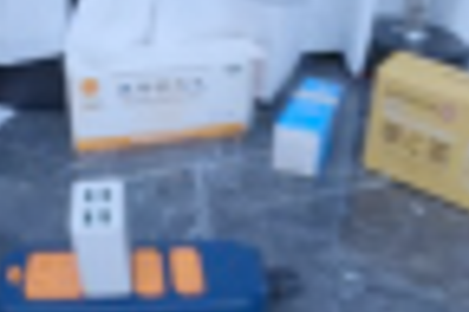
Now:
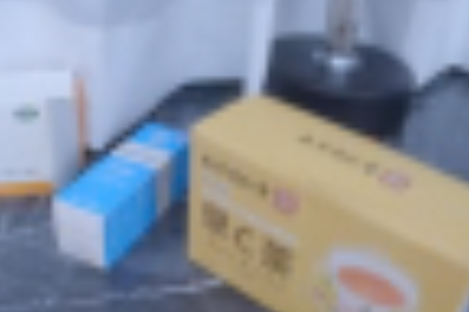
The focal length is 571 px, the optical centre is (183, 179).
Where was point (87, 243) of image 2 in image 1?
[301, 158]
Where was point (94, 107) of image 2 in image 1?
[269, 67]
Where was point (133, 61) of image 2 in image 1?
[292, 33]
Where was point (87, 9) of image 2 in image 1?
out of view
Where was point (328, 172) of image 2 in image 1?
out of view
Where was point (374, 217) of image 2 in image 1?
out of view
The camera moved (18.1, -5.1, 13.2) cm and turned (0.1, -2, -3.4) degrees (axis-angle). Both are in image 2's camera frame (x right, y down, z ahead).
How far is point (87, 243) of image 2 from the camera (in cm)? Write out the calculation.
Same point in image 1: (301, 158)
Lens distortion: small
Without the rotation = (301, 158) rotated by (-0.1, 2, 3.4) degrees = (323, 167)
Disparity in x = 323 − 87 = 236 px
Pixels from centre = 323 − 183 = 140 px
Depth = (focal length × move right − pixels from centre × move ahead) ÷ disparity = (571 × 18.1 − 140 × 13.2) ÷ 236 = (10335.1 − 1848) ÷ 236 = 8487.1 ÷ 236 = 36.0 cm
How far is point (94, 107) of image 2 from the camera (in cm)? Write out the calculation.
Same point in image 1: (269, 67)
Lens distortion: small
Without the rotation = (269, 67) rotated by (-0.1, 2, 3.4) degrees = (296, 73)
Disparity in x = 296 − 94 = 202 px
Pixels from centre = 296 − 183 = 113 px
Depth = (focal length × move right − pixels from centre × move ahead) ÷ disparity = (571 × 18.1 − 113 × 13.2) ÷ 202 = (10335.1 − 1491.6) ÷ 202 = 8843.5 ÷ 202 = 43.8 cm
